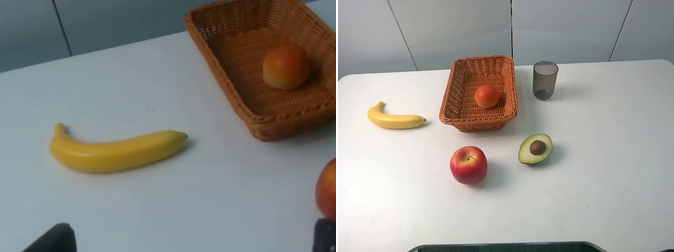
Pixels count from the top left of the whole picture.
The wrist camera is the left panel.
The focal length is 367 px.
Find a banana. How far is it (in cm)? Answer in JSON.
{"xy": [115, 151], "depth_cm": 46.7}
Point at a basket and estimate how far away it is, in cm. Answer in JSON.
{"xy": [287, 127], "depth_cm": 46.4}
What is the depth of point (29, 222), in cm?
44.2
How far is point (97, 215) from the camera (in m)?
0.445
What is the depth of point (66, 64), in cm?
63.5
